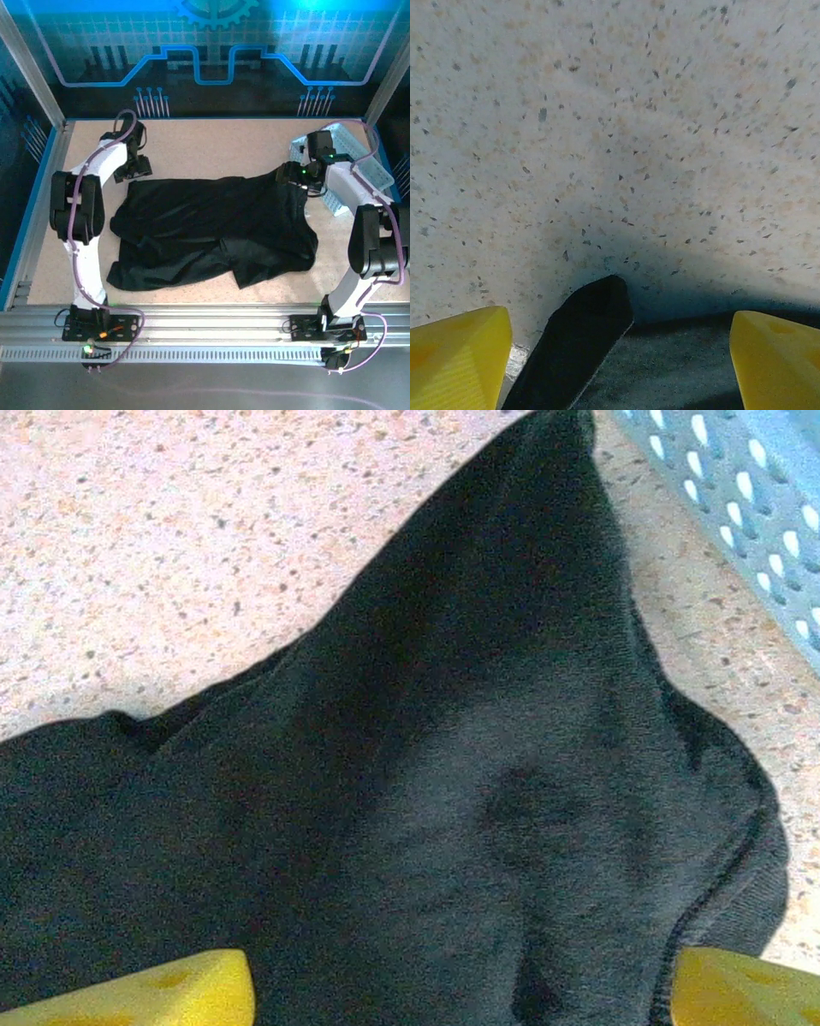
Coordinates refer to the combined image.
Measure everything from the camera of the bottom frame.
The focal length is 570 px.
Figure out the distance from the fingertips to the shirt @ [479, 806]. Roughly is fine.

6 centimetres.

